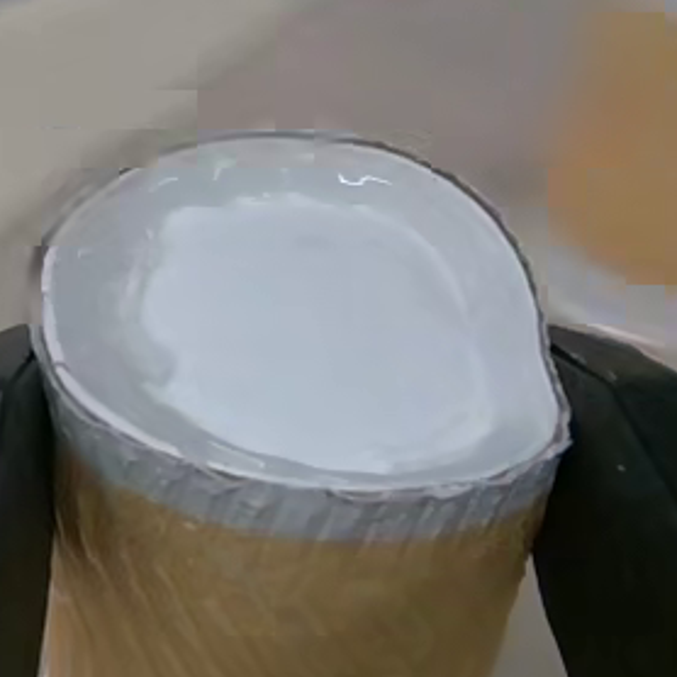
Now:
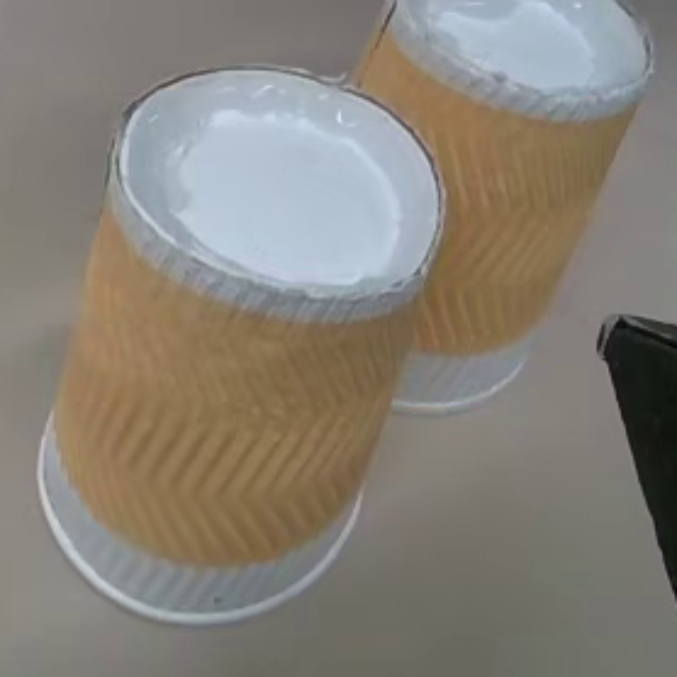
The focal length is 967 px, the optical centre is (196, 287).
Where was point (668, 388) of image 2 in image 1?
on the gripper
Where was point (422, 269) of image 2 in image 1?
moved
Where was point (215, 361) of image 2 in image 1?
moved
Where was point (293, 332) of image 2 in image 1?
moved
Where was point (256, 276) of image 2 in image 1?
moved
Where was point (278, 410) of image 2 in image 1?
moved
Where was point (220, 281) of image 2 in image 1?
moved
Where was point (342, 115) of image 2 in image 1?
moved
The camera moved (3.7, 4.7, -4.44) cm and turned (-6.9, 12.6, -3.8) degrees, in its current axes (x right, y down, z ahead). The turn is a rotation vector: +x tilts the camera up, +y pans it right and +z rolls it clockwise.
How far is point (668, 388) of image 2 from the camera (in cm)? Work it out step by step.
In image 1: it moves with the camera, so can't triangulate
Depth by eye ~ 9.1 cm
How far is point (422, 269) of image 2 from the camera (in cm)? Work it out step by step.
In image 1: it moved, so can't triangulate
Depth by eye ~ 14.4 cm
